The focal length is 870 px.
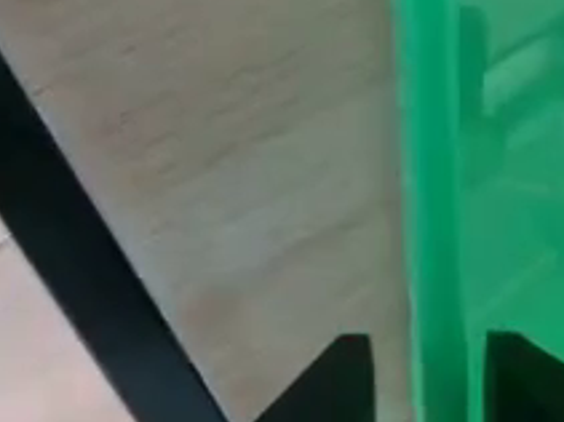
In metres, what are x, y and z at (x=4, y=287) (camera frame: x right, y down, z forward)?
(-0.094, 0.026, 0.299)

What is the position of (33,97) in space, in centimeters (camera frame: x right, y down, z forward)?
(-3.8, -1.7, 13.6)

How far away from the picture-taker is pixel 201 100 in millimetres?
140

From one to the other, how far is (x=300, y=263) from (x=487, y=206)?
3.6 centimetres

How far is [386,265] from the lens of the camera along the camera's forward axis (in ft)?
0.503

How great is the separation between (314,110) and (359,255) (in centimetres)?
2.7

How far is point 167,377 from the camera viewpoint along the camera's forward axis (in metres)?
0.151

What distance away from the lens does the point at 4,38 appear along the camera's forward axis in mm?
133

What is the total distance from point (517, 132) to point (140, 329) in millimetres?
75

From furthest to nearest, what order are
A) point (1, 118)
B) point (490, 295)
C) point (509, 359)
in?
point (490, 295)
point (1, 118)
point (509, 359)

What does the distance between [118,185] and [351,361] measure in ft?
0.196

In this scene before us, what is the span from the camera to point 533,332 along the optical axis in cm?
16.6

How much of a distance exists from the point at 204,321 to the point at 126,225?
0.071ft

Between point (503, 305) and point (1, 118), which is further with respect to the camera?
point (503, 305)

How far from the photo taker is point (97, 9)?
5.28 inches

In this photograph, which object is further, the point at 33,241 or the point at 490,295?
the point at 490,295

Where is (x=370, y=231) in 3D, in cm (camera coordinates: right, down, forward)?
(1.6, 0.4, 15.1)

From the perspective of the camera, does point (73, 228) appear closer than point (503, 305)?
Yes

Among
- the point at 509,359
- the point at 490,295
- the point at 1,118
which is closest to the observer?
the point at 509,359

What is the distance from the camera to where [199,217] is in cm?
14.5

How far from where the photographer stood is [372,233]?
0.497 feet

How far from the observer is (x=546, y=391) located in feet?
0.285

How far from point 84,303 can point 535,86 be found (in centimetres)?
8.6
